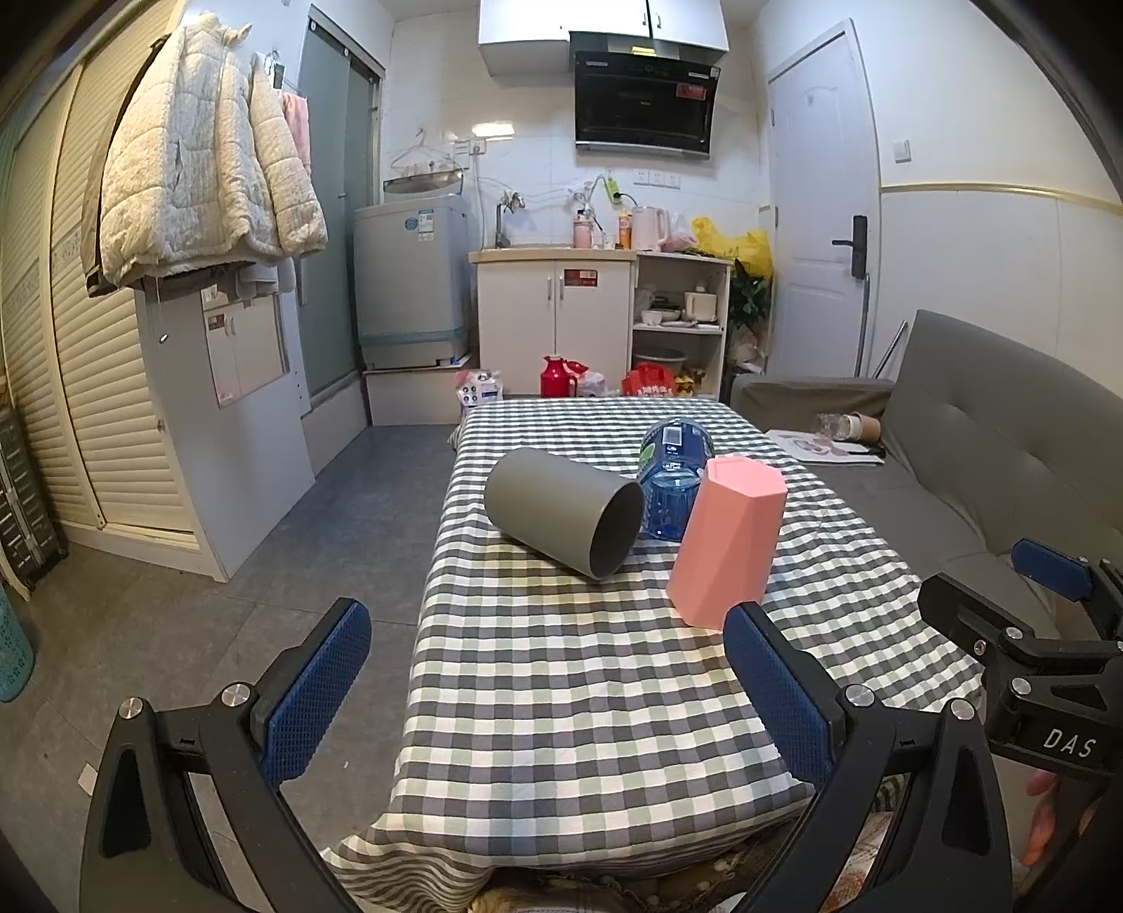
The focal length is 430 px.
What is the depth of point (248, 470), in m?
1.094
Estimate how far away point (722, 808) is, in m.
0.142
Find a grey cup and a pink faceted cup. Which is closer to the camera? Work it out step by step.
Grey cup: at (566, 511), depth ≈ 27.1 cm
Pink faceted cup: at (727, 541), depth ≈ 22.2 cm
Compare the depths: 22.2 < 27.1
Closer: pink faceted cup
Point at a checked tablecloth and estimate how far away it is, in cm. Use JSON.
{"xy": [597, 689], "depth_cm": 21.2}
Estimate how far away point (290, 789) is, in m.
0.512
